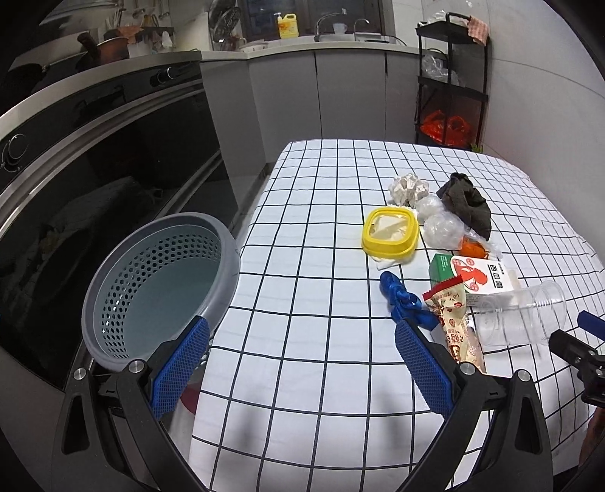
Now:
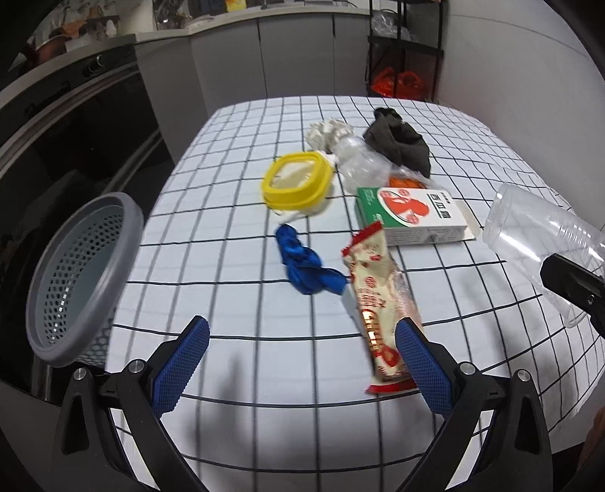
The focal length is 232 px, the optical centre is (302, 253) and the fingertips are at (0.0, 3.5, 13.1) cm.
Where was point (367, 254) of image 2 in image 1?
[450, 302]
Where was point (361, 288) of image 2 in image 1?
[449, 329]
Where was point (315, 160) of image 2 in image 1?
[406, 216]
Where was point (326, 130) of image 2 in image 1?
[408, 186]
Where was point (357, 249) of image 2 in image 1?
[439, 295]
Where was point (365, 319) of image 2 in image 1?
[454, 352]
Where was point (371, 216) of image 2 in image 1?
[449, 272]
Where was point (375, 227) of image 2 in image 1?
[456, 280]
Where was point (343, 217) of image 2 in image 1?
[426, 267]
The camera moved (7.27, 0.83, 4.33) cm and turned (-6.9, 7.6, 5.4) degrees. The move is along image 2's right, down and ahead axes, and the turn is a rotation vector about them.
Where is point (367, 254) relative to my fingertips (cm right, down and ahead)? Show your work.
In image 1: (450, 302)
Lens distortion: too large to triangulate
Depth by eye ≈ 14.8 cm
Right of the camera = (x - centre x) · depth / focal length = (367 - 302) · 14.8 / 232 = 4.1 cm
Down from the camera = (y - centre y) · depth / focal length = (254 - 253) · 14.8 / 232 = 0.1 cm
Offset = (right, down, depth) - fingertips = (4.1, 0.1, 14.8) - (0.0, 3.5, 13.1) = (4.1, -3.4, 1.7) cm
Would the fingertips close on that exact spot? no
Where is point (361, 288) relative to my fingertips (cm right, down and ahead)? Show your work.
In image 1: (449, 329)
Lens distortion: too large to triangulate
Depth by eye ≈ 14.0 cm
Right of the camera = (x - centre x) · depth / focal length = (361 - 302) · 14.0 / 232 = 3.6 cm
Down from the camera = (y - centre y) · depth / focal length = (288 - 253) · 14.0 / 232 = 2.1 cm
Offset = (right, down, depth) - fingertips = (3.6, 2.1, 14.0) - (0.0, 3.5, 13.1) = (3.6, -1.4, 0.9) cm
Would the fingertips close on that exact spot? maybe
